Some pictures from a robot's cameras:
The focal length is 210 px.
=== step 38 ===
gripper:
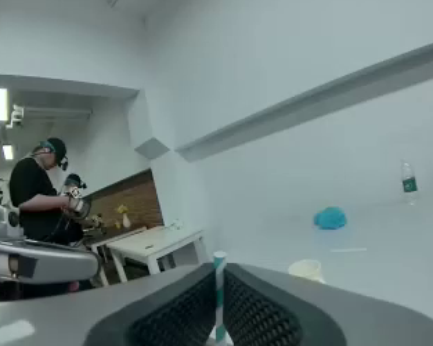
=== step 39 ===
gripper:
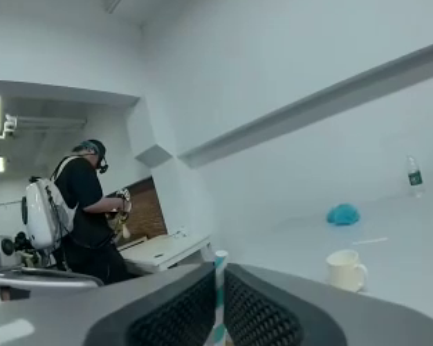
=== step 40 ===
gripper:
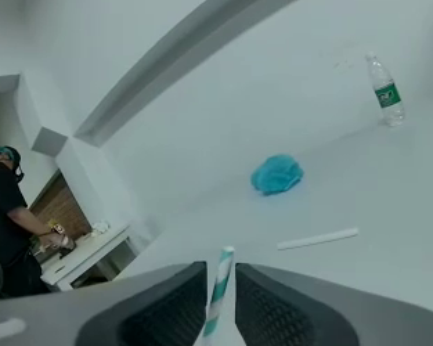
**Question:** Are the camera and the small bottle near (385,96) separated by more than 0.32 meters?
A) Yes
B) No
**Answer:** A

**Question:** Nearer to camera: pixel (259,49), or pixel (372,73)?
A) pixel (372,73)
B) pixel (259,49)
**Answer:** A

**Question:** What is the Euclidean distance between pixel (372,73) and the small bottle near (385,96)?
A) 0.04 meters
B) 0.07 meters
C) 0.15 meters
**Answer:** B

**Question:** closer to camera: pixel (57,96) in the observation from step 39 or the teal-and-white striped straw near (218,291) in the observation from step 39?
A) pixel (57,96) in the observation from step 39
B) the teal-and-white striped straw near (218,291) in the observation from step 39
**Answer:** B

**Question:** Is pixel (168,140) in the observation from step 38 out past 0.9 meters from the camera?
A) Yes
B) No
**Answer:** A

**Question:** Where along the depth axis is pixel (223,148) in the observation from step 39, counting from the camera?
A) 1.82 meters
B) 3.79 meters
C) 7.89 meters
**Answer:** A

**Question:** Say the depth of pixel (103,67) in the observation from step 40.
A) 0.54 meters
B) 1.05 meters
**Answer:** B

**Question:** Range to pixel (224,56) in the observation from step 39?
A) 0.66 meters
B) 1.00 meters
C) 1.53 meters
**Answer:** C

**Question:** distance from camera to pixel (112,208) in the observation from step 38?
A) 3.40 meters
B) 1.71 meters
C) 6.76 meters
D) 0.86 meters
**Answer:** A

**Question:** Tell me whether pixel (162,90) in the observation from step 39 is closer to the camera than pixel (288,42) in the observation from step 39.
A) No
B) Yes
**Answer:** A

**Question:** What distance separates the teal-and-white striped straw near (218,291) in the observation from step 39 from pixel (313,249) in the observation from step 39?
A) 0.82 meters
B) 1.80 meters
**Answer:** A

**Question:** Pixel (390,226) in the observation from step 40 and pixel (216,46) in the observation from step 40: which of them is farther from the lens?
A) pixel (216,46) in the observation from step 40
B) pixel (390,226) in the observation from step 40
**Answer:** A

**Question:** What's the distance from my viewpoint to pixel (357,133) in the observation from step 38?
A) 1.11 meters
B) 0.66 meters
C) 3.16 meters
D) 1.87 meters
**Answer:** A

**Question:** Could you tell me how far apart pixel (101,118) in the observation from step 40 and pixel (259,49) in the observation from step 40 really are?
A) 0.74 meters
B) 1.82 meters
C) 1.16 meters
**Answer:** C

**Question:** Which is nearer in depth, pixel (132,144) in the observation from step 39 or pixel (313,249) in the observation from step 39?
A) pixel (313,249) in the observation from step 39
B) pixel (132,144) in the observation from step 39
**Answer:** A

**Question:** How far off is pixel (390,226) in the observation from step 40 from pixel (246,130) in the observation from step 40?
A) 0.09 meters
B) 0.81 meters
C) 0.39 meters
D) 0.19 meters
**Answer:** B

